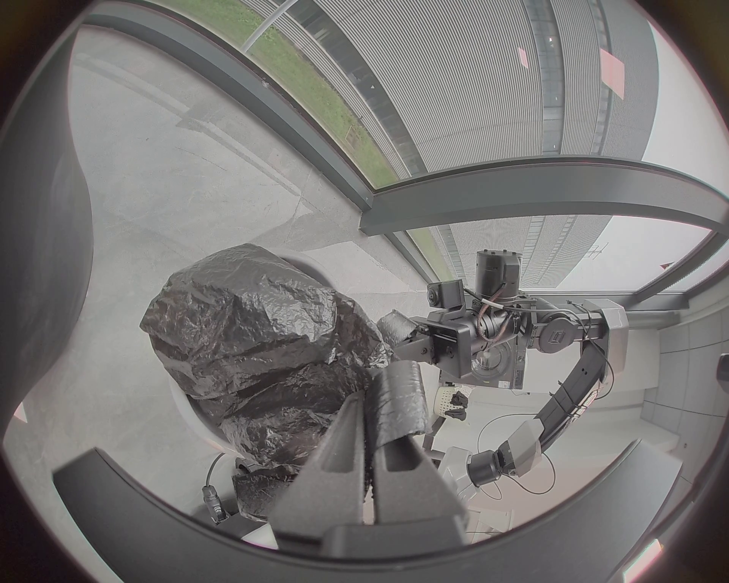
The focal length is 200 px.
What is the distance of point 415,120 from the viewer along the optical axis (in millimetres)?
418

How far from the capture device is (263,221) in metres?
0.41

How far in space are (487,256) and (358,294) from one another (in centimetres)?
54.2

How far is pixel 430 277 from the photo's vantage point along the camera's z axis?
136.1 centimetres

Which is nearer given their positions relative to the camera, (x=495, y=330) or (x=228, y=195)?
(x=495, y=330)

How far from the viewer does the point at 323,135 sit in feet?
1.59

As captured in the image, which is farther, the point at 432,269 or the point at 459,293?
the point at 432,269

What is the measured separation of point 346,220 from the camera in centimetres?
65.4

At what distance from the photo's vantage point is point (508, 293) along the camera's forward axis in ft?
0.67

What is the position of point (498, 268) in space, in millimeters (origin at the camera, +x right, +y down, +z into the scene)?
(151, -27, 194)

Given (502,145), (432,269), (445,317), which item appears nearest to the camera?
(445,317)

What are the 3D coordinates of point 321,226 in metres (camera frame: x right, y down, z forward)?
(-0.128, -0.197, 0.557)

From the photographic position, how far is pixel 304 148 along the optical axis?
1.508ft

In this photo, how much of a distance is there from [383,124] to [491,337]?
58.6 centimetres

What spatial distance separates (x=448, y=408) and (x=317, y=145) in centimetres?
220.6

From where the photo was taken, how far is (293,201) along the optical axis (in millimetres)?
473

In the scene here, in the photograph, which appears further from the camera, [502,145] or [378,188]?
[378,188]

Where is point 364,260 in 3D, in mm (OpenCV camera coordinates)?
(1, -123, 750)

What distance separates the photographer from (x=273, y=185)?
421 millimetres

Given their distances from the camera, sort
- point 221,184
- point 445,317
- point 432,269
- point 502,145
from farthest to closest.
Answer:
1. point 432,269
2. point 502,145
3. point 221,184
4. point 445,317

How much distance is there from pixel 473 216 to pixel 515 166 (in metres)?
0.21

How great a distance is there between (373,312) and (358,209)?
412 millimetres

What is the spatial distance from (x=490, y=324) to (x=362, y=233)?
609 mm
